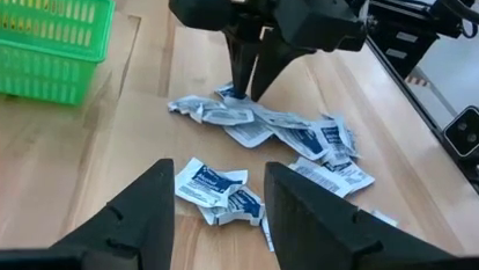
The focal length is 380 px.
**Question:** Which lies nearer to the arm's fingertips, the green bin at [43, 21] or the white printed packet at [205, 187]?
**Answer:** the white printed packet

